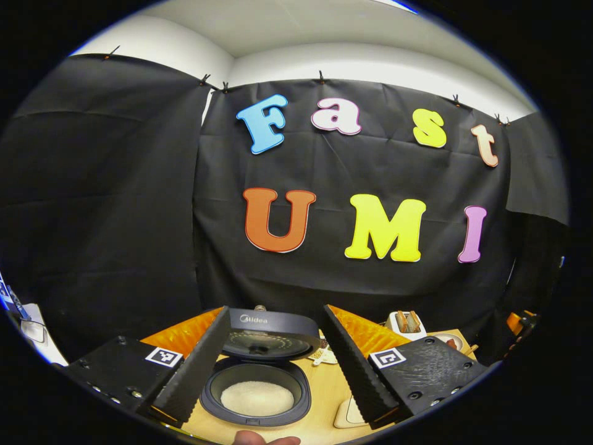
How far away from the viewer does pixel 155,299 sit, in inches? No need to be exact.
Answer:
26 in
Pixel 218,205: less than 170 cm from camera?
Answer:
Yes
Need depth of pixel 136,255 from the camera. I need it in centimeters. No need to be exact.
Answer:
60 cm
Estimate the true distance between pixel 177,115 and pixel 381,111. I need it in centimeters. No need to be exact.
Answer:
91 cm
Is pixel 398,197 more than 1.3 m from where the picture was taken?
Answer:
No
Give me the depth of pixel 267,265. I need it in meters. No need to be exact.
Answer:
0.80 m
